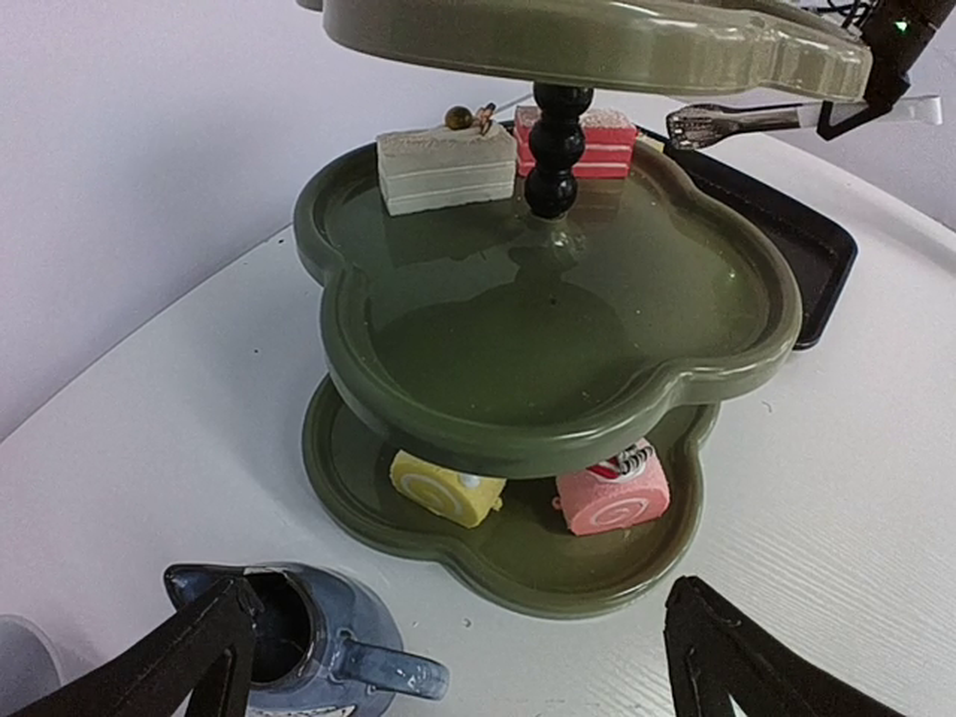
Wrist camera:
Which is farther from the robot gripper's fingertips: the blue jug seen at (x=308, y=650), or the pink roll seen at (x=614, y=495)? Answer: the pink roll
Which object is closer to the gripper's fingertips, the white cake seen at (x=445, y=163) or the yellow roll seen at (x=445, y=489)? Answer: the yellow roll
